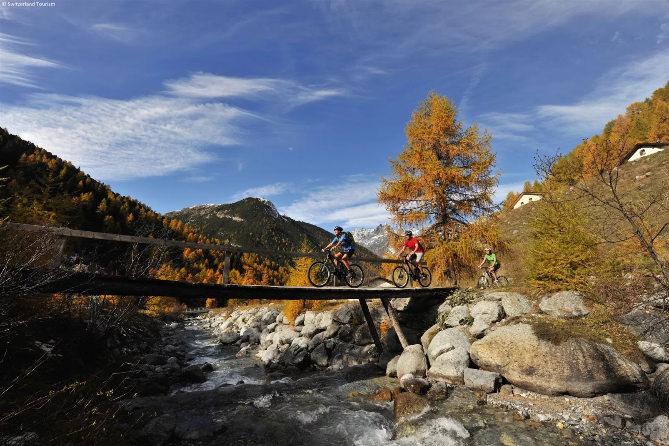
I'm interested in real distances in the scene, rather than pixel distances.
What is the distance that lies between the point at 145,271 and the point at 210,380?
5.79 m

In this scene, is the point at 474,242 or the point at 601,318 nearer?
the point at 601,318

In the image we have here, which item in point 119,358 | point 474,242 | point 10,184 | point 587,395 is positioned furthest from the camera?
point 10,184

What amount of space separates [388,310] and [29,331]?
1189cm

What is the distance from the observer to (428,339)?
13.1 m

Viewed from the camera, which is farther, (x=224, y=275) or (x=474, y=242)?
(x=474, y=242)

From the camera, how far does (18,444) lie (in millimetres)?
3588

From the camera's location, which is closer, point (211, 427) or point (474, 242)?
point (211, 427)

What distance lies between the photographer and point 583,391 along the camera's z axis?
7.80m

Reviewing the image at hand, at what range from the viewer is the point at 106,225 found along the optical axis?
6719 centimetres

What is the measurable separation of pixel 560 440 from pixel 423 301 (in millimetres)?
9978

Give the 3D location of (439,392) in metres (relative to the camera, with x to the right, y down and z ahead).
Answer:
(3.27, 5.28, 9.27)

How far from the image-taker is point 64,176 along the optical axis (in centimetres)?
7369

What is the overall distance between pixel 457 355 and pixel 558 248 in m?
5.83

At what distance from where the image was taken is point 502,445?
6.57 meters

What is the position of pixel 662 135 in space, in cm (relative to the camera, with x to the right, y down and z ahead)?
(6422, -1706, 5834)

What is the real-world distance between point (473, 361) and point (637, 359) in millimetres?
4306

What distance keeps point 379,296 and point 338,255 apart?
254 cm

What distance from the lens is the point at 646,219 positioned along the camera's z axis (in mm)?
9477

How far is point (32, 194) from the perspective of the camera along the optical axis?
2161cm

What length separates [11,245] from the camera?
662 cm

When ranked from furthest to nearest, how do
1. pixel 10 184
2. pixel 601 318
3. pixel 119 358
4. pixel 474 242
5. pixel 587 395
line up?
pixel 10 184
pixel 474 242
pixel 119 358
pixel 601 318
pixel 587 395

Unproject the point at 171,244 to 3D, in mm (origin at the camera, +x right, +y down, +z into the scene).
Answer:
(-4331, 560, 7945)
